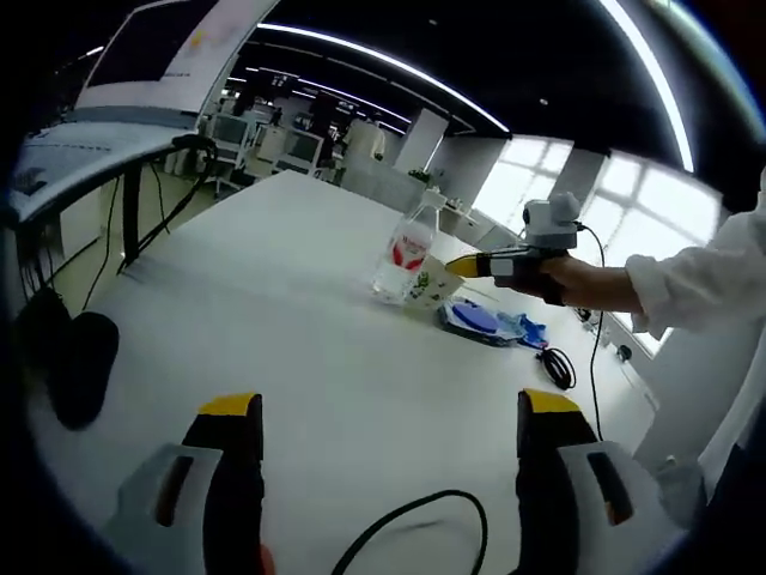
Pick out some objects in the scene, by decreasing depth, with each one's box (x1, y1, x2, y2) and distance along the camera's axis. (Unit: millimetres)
green potted plant: [408, 169, 433, 187], 3618 mm
blue plastic package: [497, 311, 548, 350], 526 mm
coiled black cable: [535, 347, 577, 391], 460 mm
clear plastic bottle: [372, 190, 445, 304], 331 mm

